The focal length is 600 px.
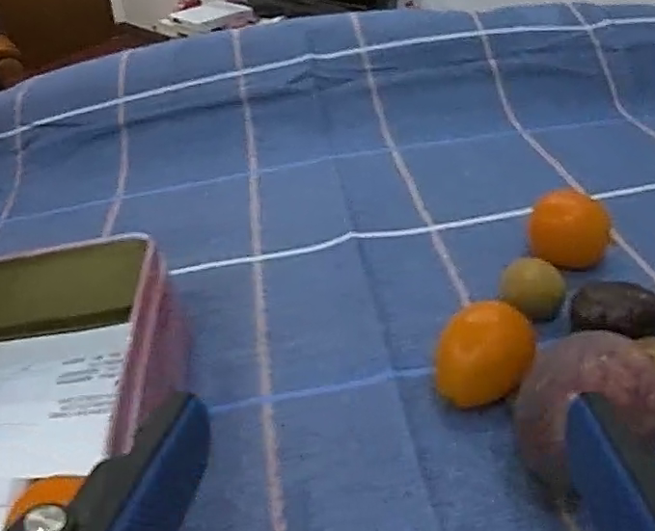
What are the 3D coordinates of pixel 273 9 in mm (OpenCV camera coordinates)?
(-206, -907, 1953)

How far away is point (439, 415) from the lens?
202mm

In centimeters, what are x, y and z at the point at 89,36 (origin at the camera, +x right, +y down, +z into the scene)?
(-183.5, -170.3, 396.6)

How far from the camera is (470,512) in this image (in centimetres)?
17.0

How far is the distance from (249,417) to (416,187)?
0.174 meters

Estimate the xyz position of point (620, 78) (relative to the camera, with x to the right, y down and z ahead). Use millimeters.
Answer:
(221, -142, 392)

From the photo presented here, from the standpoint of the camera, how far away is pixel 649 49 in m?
0.391

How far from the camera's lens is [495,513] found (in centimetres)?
16.8

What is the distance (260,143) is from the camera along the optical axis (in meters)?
0.386

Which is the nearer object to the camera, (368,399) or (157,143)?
(368,399)

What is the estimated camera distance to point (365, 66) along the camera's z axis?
0.400 metres

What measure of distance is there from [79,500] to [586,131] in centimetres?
37.6

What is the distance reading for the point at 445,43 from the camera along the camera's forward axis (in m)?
0.398

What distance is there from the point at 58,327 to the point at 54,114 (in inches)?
8.44

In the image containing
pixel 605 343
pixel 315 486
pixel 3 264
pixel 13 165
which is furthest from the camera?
pixel 13 165

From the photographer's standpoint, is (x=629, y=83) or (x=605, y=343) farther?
(x=629, y=83)

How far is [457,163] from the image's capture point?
34.7 centimetres

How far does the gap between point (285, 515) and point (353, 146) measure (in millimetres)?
253

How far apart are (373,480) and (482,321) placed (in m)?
0.066

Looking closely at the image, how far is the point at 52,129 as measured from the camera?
40.1 centimetres

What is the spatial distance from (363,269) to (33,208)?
24.2cm

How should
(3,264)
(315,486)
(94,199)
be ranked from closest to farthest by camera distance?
(315,486), (3,264), (94,199)
